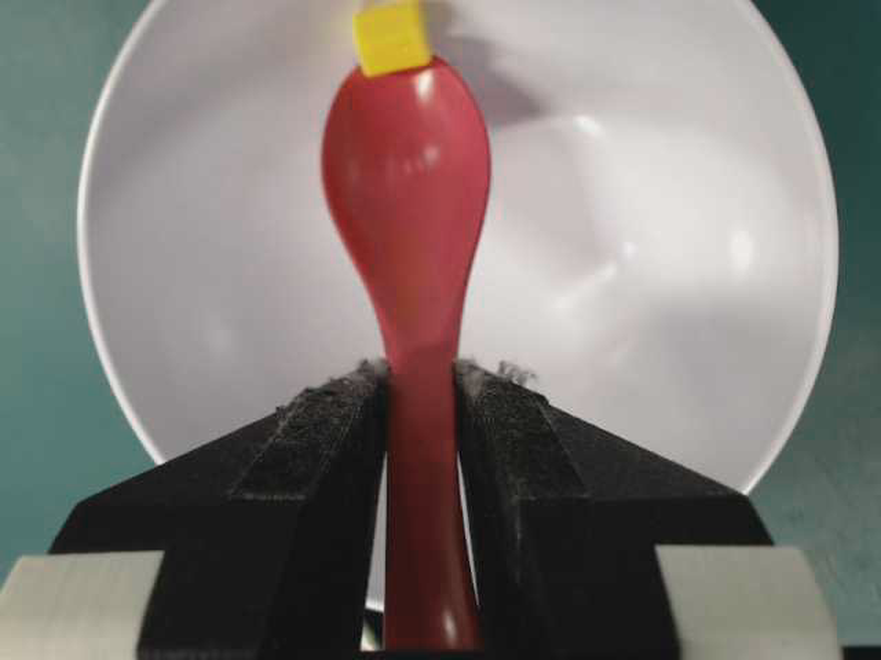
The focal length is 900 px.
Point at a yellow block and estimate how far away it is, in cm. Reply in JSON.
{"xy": [390, 30], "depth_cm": 18.1}
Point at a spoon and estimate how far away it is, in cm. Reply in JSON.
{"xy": [420, 246], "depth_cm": 17.5}
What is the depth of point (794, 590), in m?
0.07
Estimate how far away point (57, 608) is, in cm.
7.2
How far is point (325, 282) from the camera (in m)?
0.24
